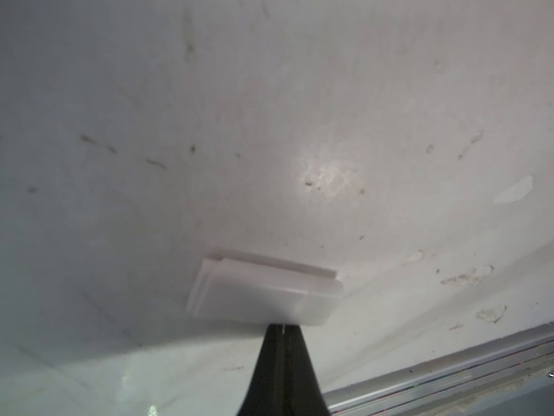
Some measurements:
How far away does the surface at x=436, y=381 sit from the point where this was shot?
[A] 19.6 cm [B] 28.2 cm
[A]
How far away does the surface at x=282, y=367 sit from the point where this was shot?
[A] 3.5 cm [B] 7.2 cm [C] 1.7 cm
[B]
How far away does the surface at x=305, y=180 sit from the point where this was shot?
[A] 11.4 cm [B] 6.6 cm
[B]
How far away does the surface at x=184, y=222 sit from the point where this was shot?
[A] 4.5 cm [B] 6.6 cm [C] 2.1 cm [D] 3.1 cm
[B]
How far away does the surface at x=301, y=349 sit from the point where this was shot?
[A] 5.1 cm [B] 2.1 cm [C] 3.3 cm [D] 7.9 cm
[D]
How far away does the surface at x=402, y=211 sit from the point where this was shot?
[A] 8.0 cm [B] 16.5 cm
[A]
